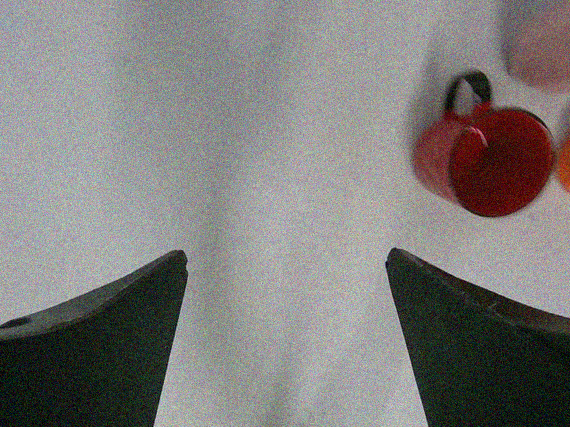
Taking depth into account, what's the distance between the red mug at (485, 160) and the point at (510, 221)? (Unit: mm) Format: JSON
{"value_mm": 82}

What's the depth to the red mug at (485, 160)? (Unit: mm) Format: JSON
{"value_mm": 344}

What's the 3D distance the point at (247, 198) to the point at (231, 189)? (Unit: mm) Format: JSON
{"value_mm": 19}

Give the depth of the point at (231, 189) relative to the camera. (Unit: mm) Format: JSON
{"value_mm": 355}

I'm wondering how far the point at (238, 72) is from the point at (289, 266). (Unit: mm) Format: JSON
{"value_mm": 203}

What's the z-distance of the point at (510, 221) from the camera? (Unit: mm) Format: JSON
{"value_mm": 375}

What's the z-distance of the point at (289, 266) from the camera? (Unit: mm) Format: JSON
{"value_mm": 378}

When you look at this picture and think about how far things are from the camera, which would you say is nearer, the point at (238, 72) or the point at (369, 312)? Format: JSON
{"value": "point at (238, 72)"}

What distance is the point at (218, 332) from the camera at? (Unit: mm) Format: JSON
{"value_mm": 394}

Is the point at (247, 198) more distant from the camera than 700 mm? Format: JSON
{"value": false}

